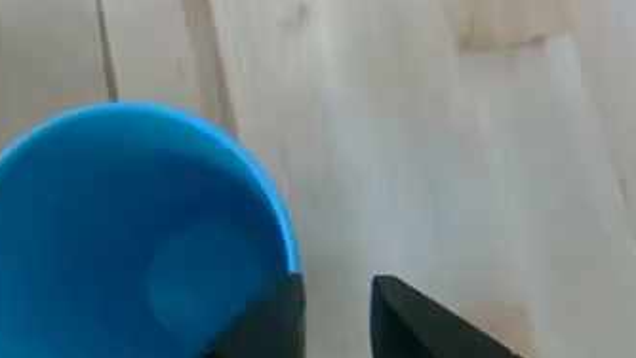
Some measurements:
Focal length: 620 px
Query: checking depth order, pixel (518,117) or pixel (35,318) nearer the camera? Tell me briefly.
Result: Closer: pixel (35,318)
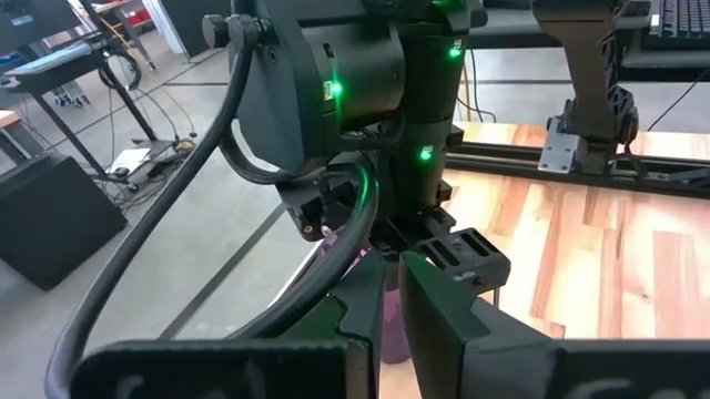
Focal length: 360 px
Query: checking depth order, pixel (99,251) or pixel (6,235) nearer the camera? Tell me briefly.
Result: Closer: pixel (6,235)
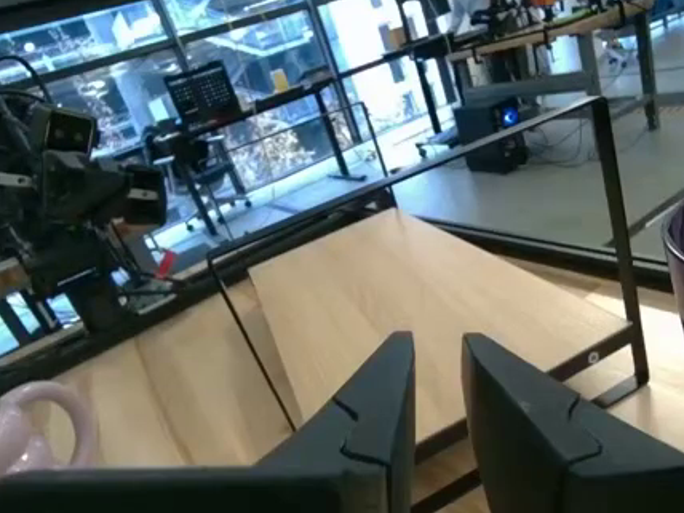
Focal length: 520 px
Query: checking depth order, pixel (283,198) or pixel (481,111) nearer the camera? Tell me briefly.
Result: Closer: pixel (481,111)
